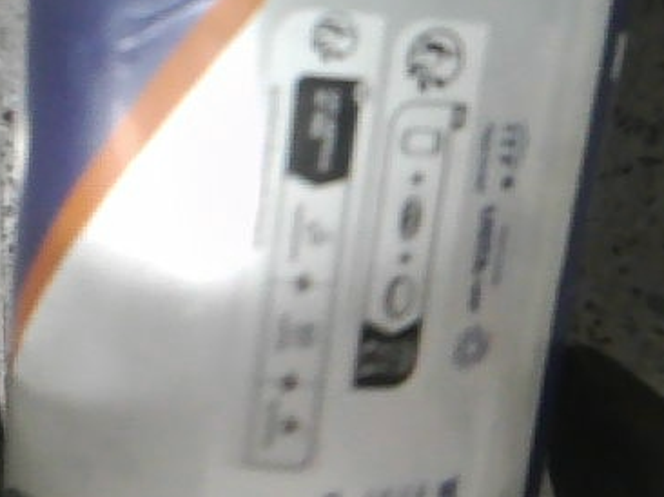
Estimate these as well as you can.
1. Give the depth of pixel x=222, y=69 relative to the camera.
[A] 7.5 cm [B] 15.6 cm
A
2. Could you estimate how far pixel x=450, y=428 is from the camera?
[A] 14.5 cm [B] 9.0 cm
B
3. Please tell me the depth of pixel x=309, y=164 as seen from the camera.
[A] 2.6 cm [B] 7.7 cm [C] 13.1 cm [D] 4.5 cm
B
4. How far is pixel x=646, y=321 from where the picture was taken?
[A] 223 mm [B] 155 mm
B
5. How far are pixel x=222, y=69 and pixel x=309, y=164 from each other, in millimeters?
11 mm.
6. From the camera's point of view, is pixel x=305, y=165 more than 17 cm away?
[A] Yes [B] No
B
